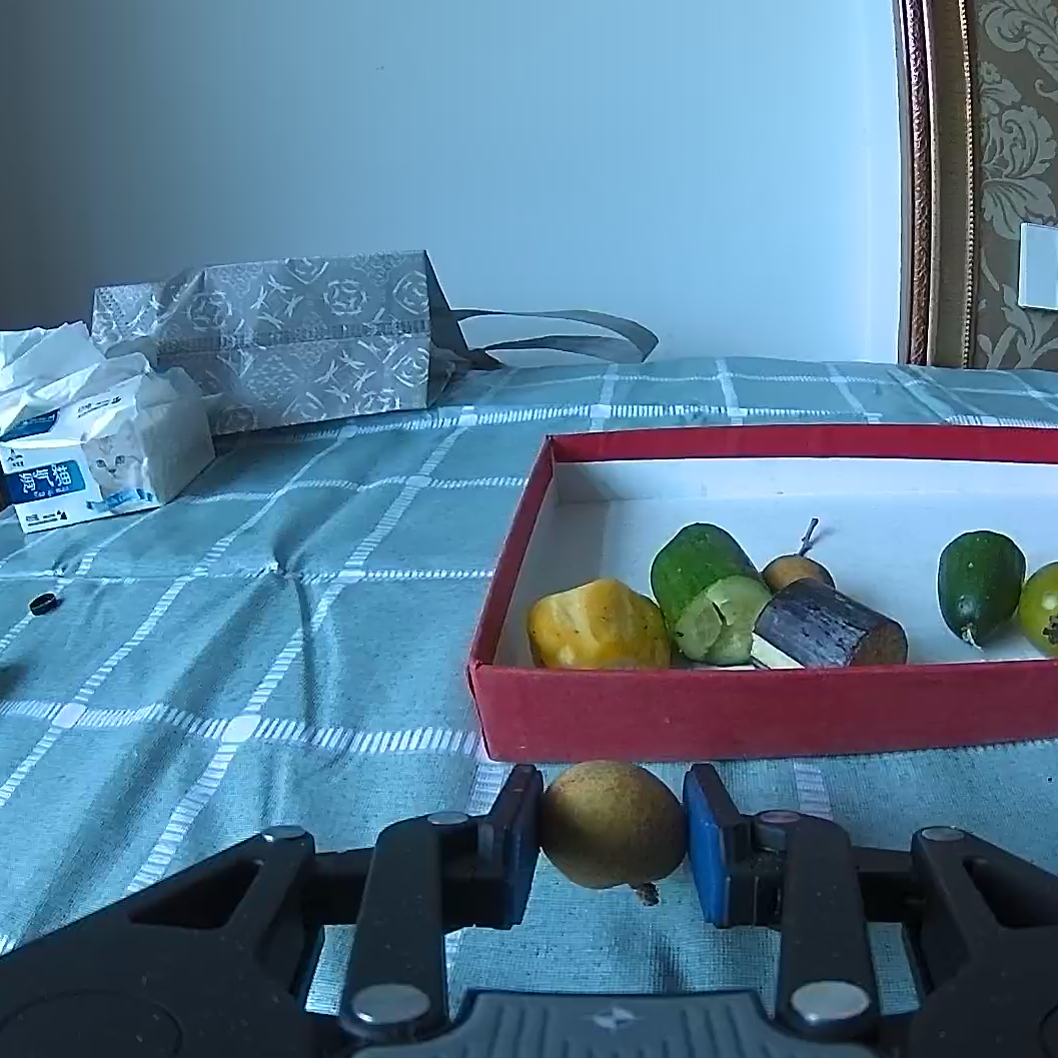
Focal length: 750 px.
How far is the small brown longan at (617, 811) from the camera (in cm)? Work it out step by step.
Actual span ~ 2.5 cm
Edges: (597, 889), (630, 763)
Span in pixels = sqrt((630 - 597)**2 + (889 - 763)**2) = 130 px
Distance = focal length * actual span / span in pixels = 750 * 2.5 / 130 = 14.4 cm
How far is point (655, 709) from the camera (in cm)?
19.3
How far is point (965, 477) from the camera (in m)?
0.344
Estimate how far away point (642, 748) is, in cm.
20.2
